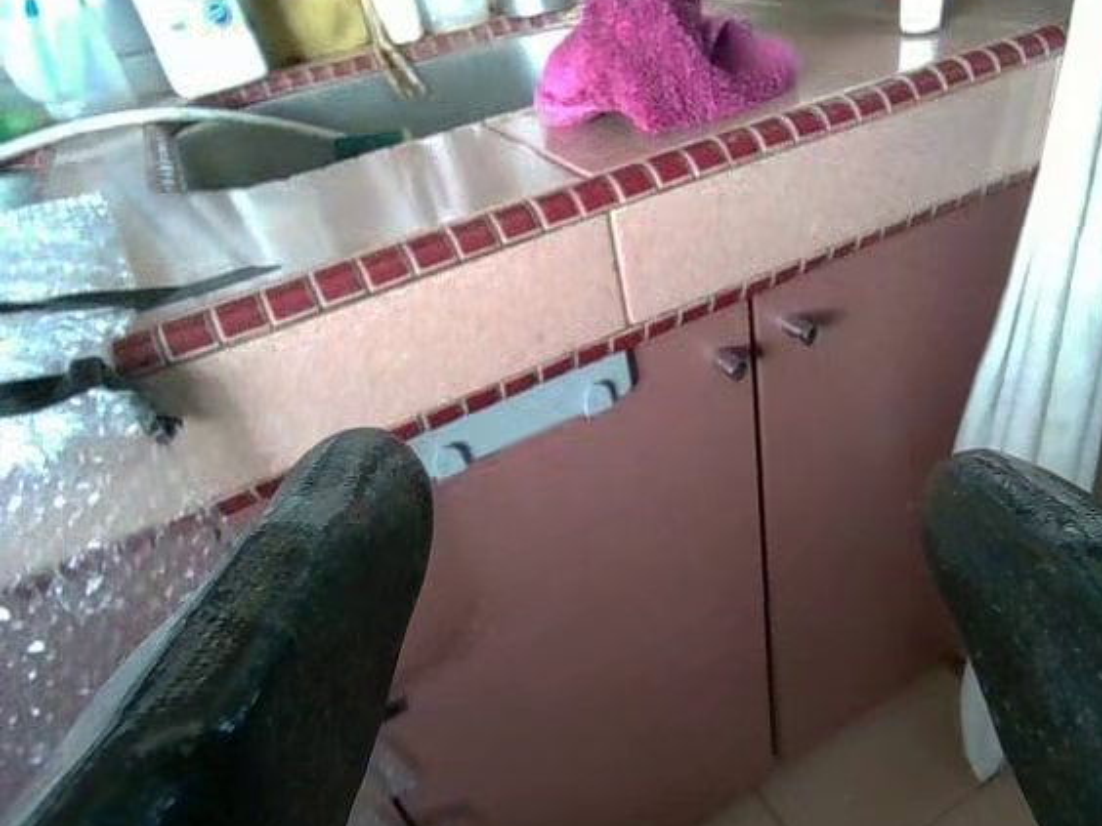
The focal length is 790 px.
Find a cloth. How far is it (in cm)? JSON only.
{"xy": [657, 57], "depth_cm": 37.5}
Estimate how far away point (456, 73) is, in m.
0.760
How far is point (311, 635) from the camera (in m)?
0.067
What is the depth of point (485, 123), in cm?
46.5
